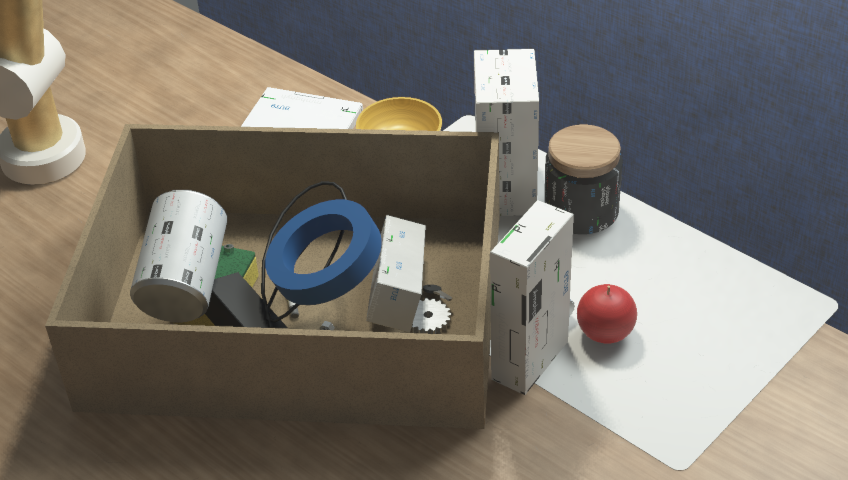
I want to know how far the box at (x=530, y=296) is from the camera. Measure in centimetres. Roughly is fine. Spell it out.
one hundred twenty-six centimetres

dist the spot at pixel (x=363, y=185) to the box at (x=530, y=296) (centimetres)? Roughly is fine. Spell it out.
thirty-two centimetres

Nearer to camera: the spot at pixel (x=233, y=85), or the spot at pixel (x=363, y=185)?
the spot at pixel (x=363, y=185)

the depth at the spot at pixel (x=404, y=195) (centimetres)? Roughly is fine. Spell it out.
one hundred fifty-two centimetres

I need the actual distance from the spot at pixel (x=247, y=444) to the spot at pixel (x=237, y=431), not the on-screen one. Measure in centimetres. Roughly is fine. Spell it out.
two centimetres

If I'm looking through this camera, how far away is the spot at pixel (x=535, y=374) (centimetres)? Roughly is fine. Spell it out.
one hundred thirty-five centimetres

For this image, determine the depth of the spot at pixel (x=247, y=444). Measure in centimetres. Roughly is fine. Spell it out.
one hundred thirty-two centimetres

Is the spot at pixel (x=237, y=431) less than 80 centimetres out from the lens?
no

